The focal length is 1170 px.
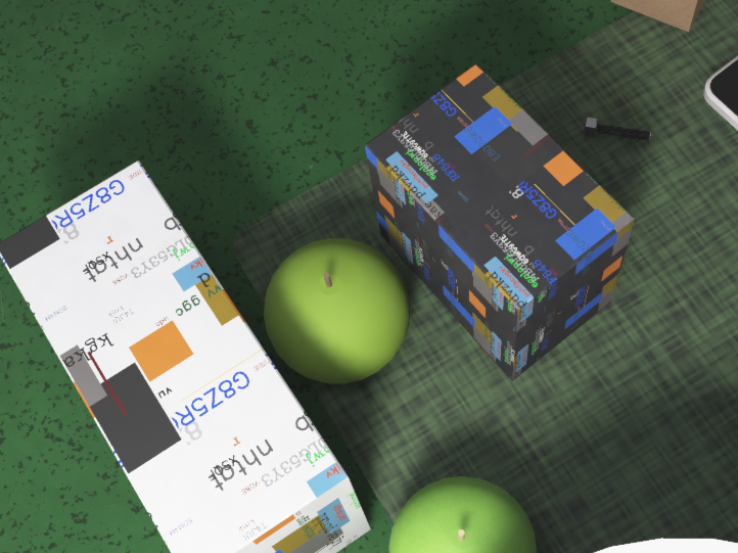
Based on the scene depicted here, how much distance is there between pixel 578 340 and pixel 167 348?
0.651ft

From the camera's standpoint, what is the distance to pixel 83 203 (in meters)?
0.49

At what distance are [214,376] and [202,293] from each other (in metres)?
0.04

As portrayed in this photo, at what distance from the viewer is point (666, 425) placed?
0.53 m

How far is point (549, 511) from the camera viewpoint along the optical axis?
20.36 inches

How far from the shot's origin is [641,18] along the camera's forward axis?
0.61 m

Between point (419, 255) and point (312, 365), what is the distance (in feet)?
0.24

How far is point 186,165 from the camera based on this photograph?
0.60 metres

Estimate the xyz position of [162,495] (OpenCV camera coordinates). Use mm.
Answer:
(-77, 81, 434)

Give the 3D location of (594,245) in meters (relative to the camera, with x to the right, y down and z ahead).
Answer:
(0.090, -0.012, 0.467)

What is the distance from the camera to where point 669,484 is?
20.37 inches

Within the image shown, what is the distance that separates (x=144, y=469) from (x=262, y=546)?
53 millimetres

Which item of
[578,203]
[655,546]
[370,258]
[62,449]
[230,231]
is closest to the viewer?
[655,546]

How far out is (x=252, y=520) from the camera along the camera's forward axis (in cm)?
42.7

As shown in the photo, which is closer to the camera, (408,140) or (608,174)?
(408,140)

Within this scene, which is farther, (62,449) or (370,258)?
(62,449)

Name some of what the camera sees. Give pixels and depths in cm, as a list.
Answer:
- bolt (613, 130): 58.2 cm
- box (182, 387): 45.0 cm

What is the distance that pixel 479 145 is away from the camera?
1.605ft
